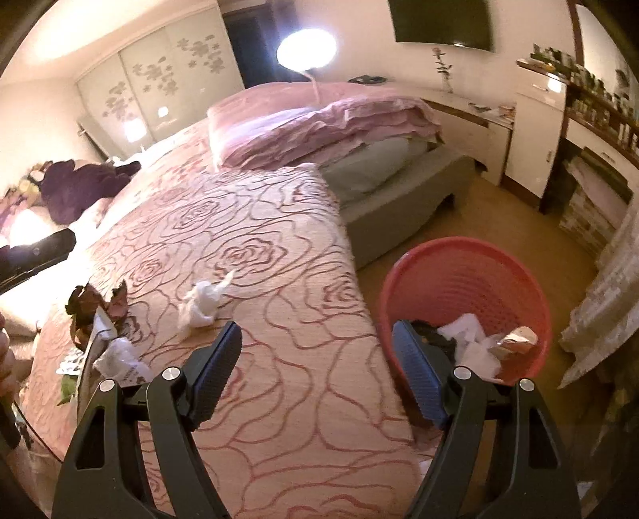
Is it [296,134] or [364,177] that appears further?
[364,177]

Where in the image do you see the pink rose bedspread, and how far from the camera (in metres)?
(256, 256), 0.254 metres

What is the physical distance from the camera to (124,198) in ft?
3.202

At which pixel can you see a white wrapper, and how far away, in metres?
(120,357), 0.149 metres

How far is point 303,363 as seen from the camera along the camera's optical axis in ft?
0.559

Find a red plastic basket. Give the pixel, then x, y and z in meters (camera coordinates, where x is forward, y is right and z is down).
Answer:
[463,280], at (0.291, 0.199, 0.023)

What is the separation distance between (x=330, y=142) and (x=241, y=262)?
613mm

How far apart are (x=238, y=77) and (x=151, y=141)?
1544mm

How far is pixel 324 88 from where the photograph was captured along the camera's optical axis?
1.043 m

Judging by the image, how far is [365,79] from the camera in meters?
1.865

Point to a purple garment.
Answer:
(76,188)

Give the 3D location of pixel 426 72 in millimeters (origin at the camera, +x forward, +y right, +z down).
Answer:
(1440, 918, -1598)

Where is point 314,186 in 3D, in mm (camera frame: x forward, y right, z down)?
(332, -4, -106)

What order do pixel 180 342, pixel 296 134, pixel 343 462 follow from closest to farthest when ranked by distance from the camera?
pixel 343 462, pixel 180 342, pixel 296 134

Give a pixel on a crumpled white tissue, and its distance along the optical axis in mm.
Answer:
(202, 302), 197 mm

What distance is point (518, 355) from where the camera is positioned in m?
0.201

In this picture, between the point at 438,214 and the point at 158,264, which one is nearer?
the point at 158,264

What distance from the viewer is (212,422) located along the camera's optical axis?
145mm

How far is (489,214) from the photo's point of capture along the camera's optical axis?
3.313ft

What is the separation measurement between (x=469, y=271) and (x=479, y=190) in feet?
3.927

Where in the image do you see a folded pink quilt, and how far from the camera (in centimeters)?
(320, 120), 67.4 centimeters

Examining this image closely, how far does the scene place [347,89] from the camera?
97.0 cm

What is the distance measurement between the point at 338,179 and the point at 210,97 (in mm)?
3220
